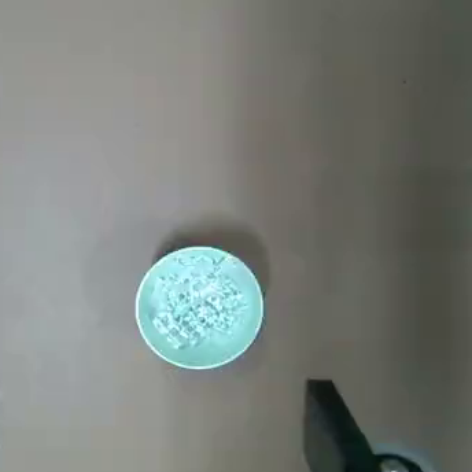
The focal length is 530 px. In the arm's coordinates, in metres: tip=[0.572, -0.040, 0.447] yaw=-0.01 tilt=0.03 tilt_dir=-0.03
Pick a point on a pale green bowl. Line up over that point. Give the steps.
Pale green bowl: at (220, 350)
Where the gripper would land: (167, 208)
Offset right in the image: about 0.058 m
Offset up in the image: about -0.155 m
Image right, in the arm's axes = (cos(yaw), sin(yaw)) = (cos(-0.01), sin(-0.01)) = (1.000, -0.010)
Image up, in the arm's axes = (-sin(yaw), cos(yaw)) = (0.010, 1.000)
Move = offset right * image right + offset up * image up = 0.058 * (1.000, -0.010) + (-0.155) * (0.010, 1.000) = (0.056, -0.156) m
New position = tip + move = (0.572, -0.040) + (0.056, -0.156) = (0.628, -0.196) m
Distance to move = sqrt(0.056^2 + (-0.156)^2) = 0.166 m
Lined up before moving (within 0.02 m)? 0.166 >= 0.02, so no
